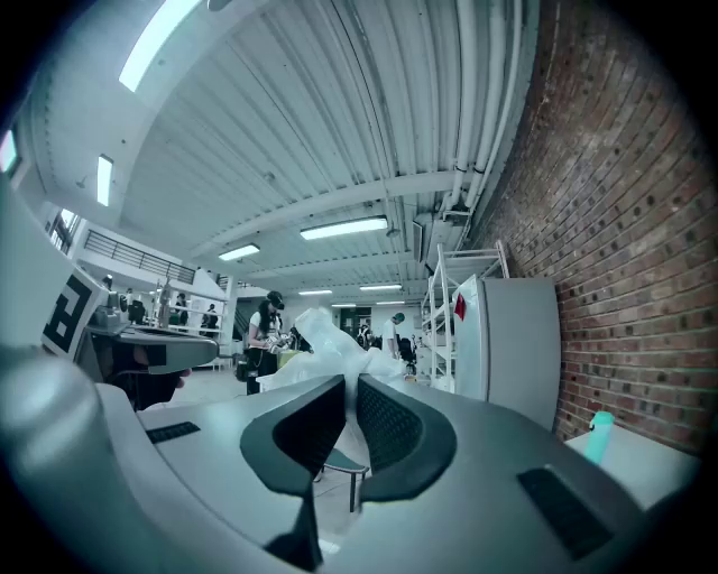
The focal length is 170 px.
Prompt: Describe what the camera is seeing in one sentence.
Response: A gripper's jaws hold a crumpled translucent white material in a large workshop-like room, with people in the background, shelving and a tall cabinet on the right, and a brick wall.

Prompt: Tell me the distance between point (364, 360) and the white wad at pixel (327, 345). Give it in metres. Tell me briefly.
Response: Approximately 0.03 meters.

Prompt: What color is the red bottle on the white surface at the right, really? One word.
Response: Turquoise

